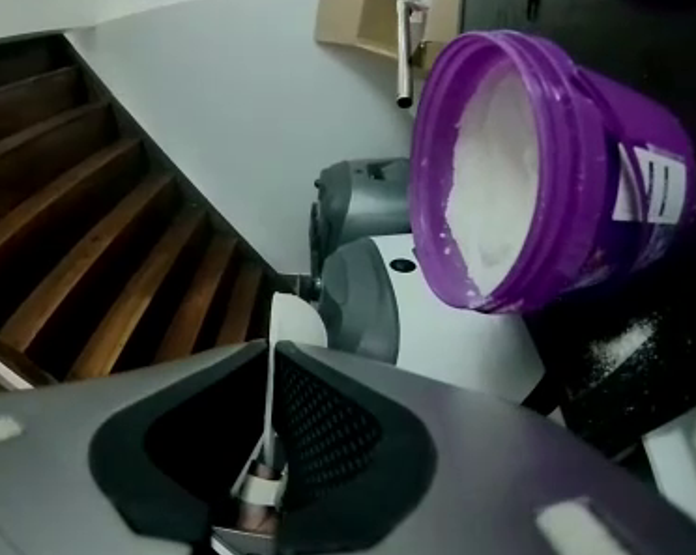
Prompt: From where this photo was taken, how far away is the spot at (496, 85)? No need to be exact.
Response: Approx. 6 in

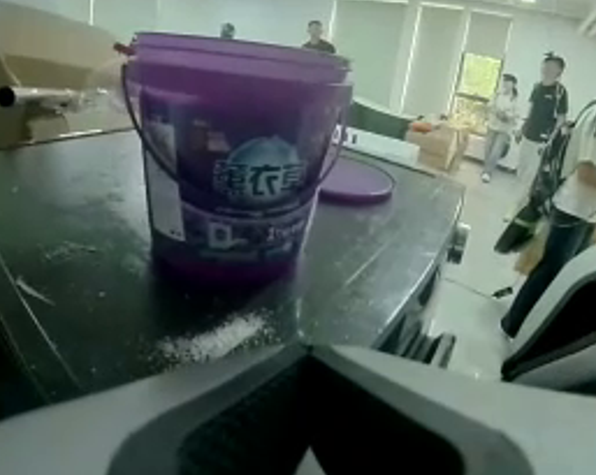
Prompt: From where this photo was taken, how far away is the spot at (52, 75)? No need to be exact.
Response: Approx. 38 in

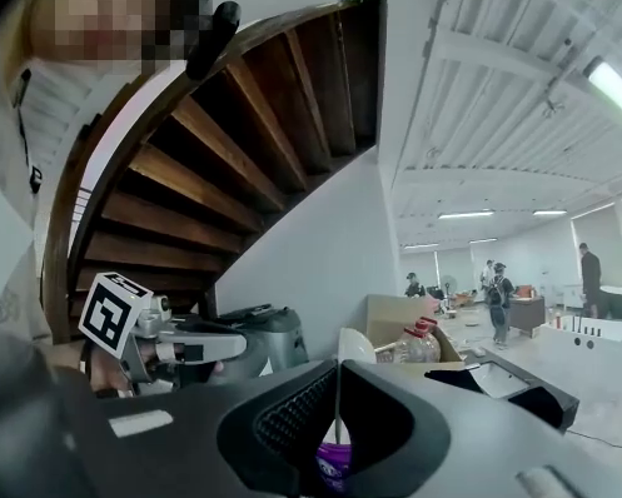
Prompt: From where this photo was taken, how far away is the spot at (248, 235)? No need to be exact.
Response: Approx. 69 in

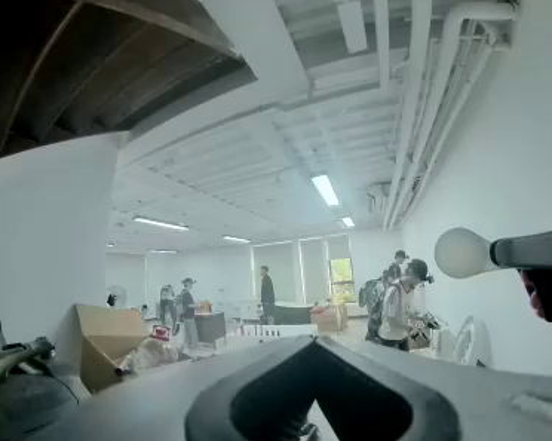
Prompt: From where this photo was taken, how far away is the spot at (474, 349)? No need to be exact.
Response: Approx. 46 in

